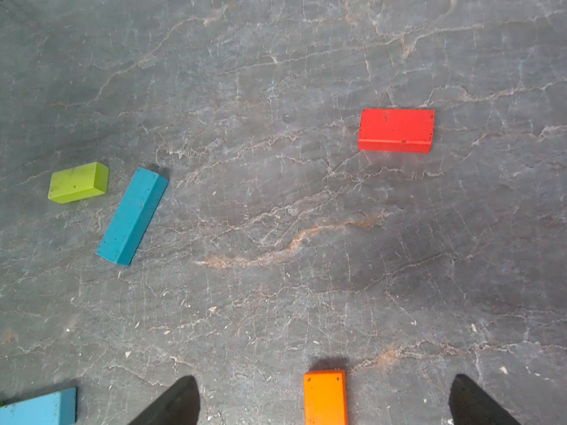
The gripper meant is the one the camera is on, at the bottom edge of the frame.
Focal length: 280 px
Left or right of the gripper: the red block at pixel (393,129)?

right

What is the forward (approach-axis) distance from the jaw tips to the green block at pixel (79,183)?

22.8 cm

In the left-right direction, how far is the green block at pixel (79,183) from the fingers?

26.7 cm to the left

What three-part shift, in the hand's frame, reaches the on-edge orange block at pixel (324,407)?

0.1 cm to the left; 9.6 cm down; 6.3 cm forward

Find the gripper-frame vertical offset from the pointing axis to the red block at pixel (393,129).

6.1 cm up

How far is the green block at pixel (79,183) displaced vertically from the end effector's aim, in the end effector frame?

0.6 cm up

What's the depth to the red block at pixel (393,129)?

23.3 cm

